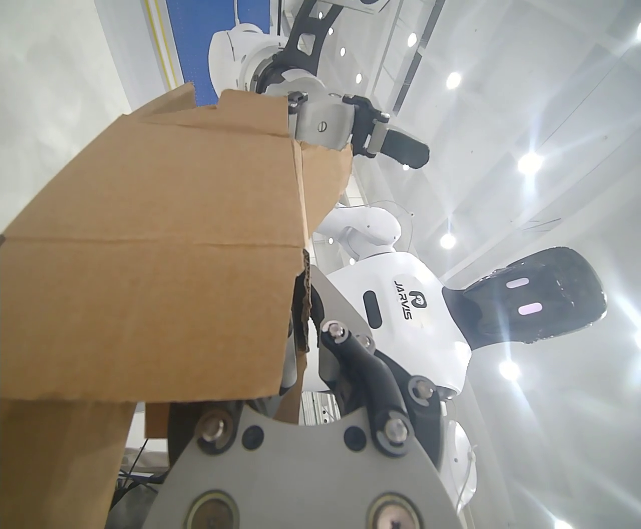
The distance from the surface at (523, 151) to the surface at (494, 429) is 4.47 m.
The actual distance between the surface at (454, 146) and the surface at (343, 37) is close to 4.00 m.
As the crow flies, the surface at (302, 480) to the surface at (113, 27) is 2.43 m.
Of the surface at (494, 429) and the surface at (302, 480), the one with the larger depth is the surface at (494, 429).
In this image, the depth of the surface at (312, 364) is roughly 0.42 m.
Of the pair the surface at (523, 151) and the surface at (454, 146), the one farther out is the surface at (454, 146).
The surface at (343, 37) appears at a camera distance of 5.43 m.
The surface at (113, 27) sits 1.36 m from the camera.
